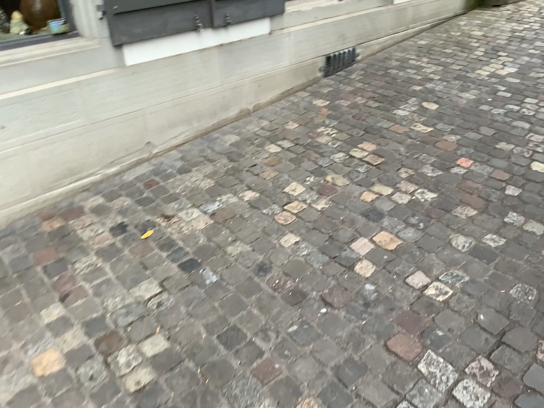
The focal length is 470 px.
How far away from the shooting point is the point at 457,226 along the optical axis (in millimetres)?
2121

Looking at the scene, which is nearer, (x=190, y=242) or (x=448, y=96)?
(x=190, y=242)

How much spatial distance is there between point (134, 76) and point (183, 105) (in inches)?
14.5

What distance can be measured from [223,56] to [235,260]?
1.48 meters

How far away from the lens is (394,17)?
4035 millimetres

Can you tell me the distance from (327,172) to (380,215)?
17.8 inches

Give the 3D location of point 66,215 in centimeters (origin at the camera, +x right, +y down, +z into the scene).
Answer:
(-102, 6, 236)

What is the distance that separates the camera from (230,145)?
2887 millimetres

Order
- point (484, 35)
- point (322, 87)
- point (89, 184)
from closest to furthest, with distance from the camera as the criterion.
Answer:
point (89, 184)
point (322, 87)
point (484, 35)

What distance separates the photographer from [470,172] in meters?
2.48

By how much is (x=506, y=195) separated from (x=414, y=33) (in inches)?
104

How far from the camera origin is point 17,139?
222 centimetres

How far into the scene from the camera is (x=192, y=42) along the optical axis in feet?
8.96

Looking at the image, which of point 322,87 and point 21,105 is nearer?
point 21,105

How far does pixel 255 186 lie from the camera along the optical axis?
249 cm

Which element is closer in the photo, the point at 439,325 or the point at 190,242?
the point at 439,325

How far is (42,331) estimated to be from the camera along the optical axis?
1.74 metres

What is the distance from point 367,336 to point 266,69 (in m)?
2.11

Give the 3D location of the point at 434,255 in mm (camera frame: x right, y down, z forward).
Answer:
(675, 215, 1967)

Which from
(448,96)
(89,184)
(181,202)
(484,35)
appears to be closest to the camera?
(181,202)

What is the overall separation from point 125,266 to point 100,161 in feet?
2.70

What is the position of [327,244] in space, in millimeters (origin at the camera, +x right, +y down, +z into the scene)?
(240, 177, 2066)

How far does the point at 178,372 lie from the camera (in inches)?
61.3
